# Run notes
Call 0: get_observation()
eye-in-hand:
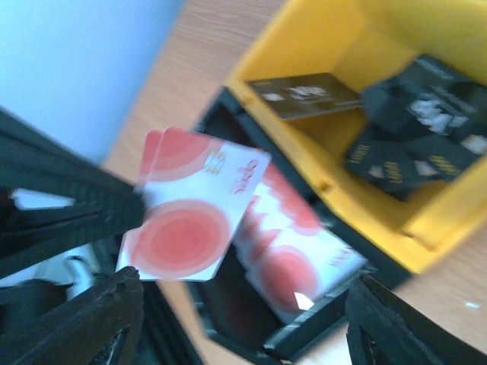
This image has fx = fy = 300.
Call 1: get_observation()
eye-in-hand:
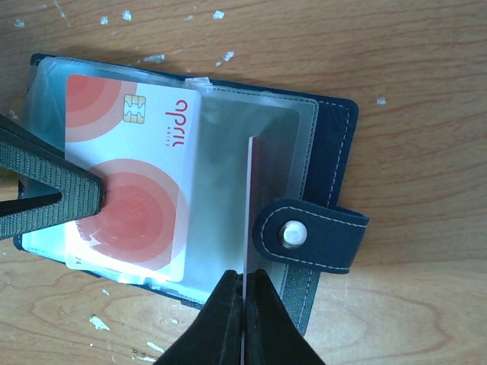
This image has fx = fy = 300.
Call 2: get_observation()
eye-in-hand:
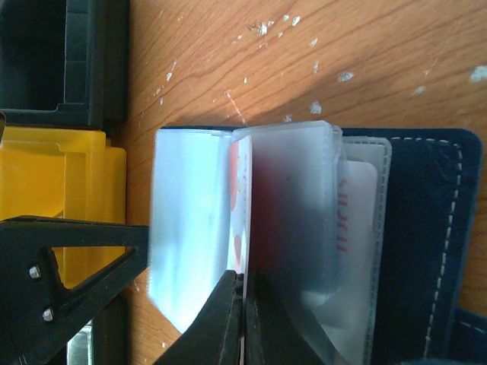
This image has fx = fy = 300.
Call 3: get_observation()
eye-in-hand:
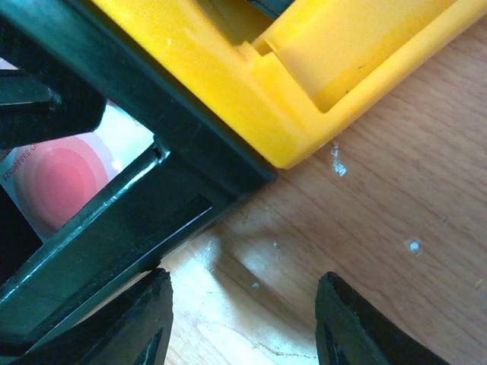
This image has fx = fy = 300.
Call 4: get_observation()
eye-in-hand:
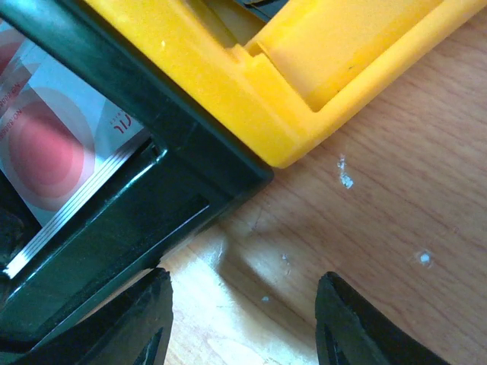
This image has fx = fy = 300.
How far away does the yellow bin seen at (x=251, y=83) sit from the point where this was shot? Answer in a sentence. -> The depth at the yellow bin seen at (x=251, y=83) is 6.0 centimeters.
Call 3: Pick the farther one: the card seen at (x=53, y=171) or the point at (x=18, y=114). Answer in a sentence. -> Comparing how far the card seen at (x=53, y=171) and the point at (x=18, y=114) are from the camera, the farther is the card seen at (x=53, y=171).
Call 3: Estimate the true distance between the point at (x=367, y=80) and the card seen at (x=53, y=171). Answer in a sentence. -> distance from the point at (x=367, y=80) to the card seen at (x=53, y=171) is roughly 11.2 centimeters
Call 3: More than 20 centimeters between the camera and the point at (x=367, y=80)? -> No.
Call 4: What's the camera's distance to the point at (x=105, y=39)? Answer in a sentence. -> The distance from the camera to the point at (x=105, y=39) is 5.2 centimeters.
